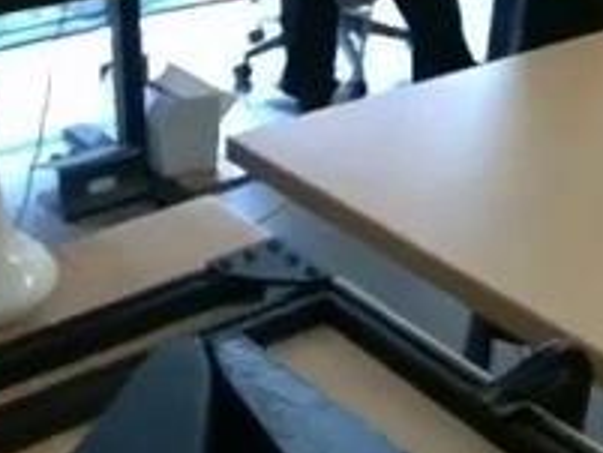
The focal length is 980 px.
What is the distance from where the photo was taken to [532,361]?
558 millimetres

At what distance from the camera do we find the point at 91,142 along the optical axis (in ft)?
8.744

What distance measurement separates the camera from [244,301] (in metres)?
0.647

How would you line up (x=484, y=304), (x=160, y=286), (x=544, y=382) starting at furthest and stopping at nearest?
1. (x=484, y=304)
2. (x=160, y=286)
3. (x=544, y=382)

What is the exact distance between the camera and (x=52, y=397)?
545 millimetres

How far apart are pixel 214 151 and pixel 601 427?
2.057 m

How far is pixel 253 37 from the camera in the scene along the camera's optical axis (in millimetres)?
3223

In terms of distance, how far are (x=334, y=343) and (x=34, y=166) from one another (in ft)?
7.069

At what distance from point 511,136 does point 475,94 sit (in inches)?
4.35

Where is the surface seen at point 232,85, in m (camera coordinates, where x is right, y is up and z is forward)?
(-0.222, 0.436, 3.022)

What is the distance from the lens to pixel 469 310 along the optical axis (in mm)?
782

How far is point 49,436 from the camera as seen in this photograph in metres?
0.536

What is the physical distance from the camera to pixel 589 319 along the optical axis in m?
0.704

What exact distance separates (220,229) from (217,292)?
4.49 inches

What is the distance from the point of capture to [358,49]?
2967mm

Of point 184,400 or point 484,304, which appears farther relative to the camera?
point 484,304

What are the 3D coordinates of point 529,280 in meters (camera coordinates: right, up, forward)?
(0.158, -0.039, 0.744)

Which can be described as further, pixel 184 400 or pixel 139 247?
pixel 139 247

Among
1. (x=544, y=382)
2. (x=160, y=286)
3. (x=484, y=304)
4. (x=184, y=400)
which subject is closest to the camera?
(x=184, y=400)

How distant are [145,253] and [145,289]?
0.080 meters

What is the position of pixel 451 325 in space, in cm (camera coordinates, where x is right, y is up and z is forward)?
(11.3, -7.8, 80.3)

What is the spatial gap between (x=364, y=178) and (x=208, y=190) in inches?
68.04
